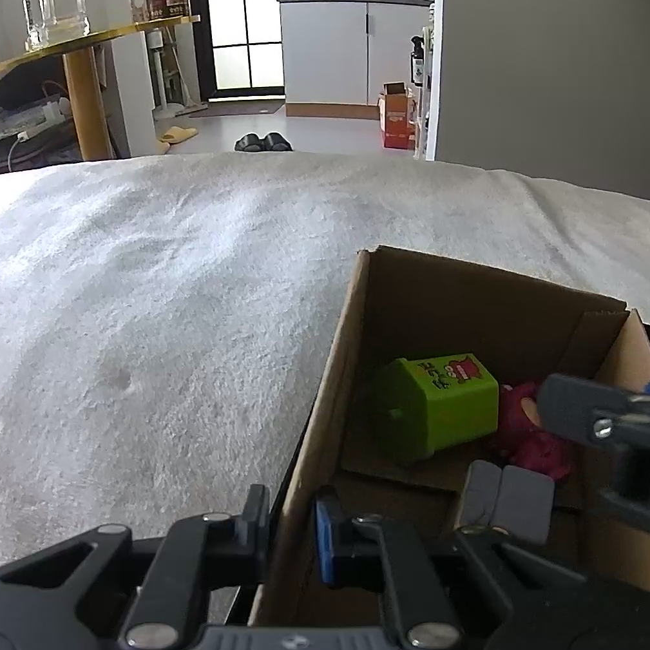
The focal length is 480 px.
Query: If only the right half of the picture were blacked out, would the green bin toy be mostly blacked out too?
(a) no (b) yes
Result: b
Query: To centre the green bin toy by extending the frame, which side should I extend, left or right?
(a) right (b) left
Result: a
